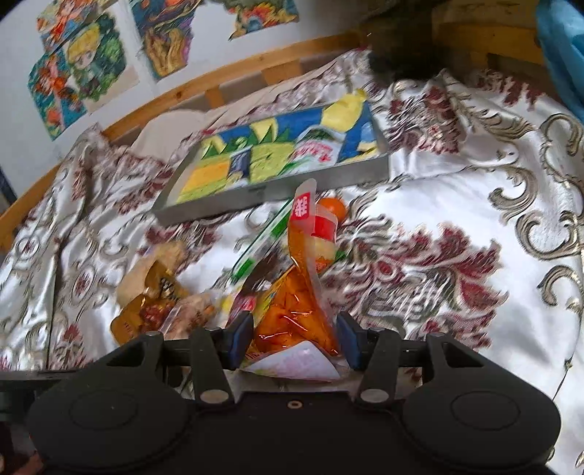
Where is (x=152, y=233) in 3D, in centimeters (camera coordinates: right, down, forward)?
(-22.9, -3.0, 39.3)

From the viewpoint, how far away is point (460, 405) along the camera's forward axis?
0.153 feet

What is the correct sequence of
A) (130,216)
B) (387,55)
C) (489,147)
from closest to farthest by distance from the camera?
(489,147) → (387,55) → (130,216)

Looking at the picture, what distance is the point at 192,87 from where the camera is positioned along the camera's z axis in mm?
712

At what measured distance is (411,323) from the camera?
16.4 centimetres

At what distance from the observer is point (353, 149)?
388mm

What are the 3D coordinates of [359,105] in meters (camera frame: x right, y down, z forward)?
(0.117, -0.269, 0.441)

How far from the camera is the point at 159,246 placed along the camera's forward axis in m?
0.349

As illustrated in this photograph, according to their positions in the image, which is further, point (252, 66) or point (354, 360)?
point (252, 66)

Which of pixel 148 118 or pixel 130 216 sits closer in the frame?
pixel 130 216

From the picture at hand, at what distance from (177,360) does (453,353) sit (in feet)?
0.309

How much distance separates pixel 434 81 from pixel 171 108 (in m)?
0.773

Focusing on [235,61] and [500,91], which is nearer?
[500,91]

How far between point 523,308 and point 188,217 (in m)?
0.412

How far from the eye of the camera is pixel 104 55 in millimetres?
593

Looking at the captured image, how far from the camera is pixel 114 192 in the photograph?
540mm

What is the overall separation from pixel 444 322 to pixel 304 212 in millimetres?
114

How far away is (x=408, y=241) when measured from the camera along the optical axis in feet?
0.733

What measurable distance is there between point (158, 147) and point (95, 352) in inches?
25.14

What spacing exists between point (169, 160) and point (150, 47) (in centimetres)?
48.6

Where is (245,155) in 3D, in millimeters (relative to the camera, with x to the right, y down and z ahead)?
(-91, -175, 465)

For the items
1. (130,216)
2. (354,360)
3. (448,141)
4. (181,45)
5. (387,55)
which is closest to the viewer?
(354,360)

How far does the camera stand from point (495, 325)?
13.3 cm
